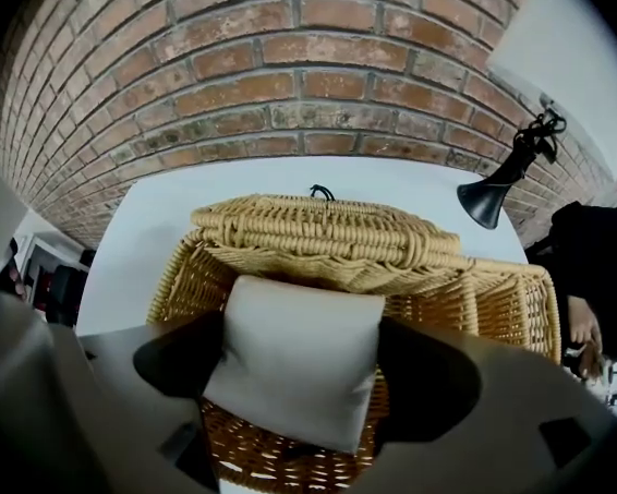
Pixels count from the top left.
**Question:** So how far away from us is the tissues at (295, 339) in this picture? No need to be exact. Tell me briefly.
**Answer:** Roughly 8 cm from the viewpoint.

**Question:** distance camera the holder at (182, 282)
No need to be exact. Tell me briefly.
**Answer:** Looks like 8 cm.

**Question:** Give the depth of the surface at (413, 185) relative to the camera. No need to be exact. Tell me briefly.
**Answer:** 23 cm from the camera.

